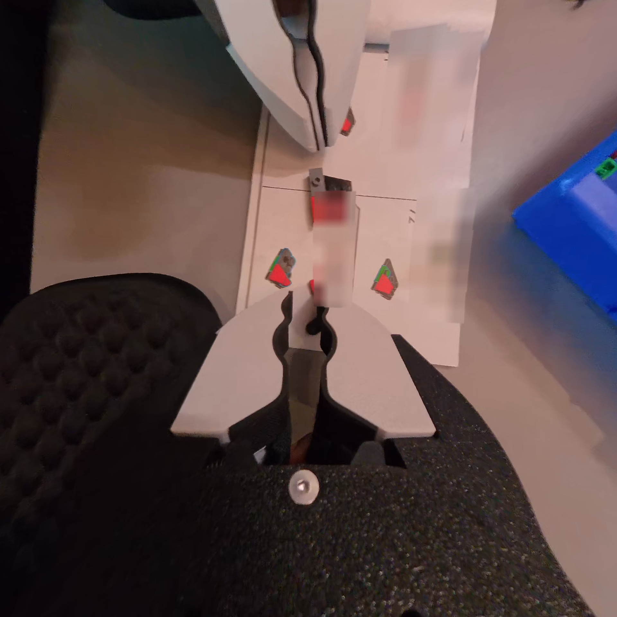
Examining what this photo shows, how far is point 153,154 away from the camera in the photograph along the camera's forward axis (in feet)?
0.527

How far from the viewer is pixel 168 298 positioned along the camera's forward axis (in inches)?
5.46

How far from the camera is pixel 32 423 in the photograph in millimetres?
132

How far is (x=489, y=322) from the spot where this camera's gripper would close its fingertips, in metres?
0.105

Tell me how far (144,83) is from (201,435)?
0.707ft

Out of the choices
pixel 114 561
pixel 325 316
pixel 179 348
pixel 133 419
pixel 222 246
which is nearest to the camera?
pixel 114 561

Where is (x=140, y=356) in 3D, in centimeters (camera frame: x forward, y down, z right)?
(13.4, 2.5, -8.7)

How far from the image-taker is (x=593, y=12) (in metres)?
0.156

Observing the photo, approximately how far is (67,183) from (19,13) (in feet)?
0.339

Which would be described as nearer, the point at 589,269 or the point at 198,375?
the point at 198,375

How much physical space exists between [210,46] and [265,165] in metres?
0.088

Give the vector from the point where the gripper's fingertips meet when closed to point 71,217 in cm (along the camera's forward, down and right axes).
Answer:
(1.6, -4.7, -14.4)

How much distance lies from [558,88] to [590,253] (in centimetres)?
12.1

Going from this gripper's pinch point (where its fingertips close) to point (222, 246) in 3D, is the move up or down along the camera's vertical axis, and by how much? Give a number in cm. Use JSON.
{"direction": "up", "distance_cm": 2.8}

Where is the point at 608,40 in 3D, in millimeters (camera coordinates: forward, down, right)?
(154, -160, 179)

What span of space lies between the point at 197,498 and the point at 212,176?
0.165m

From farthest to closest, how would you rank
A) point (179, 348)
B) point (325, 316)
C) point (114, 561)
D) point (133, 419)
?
point (179, 348) > point (325, 316) > point (133, 419) > point (114, 561)

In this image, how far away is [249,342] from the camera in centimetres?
9.0

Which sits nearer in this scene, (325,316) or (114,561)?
(114,561)

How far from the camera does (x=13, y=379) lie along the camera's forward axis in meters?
0.134

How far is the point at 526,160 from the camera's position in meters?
0.152

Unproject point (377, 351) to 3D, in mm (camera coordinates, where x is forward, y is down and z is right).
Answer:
(86, 14, 23)

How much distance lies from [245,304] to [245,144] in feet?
0.323

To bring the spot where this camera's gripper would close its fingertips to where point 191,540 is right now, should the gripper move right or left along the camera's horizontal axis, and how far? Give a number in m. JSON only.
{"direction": "left", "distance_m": 0.018}

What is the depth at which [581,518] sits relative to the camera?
0.137m

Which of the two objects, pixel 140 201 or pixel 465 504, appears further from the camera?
pixel 140 201

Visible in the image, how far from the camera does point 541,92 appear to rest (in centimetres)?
15.4
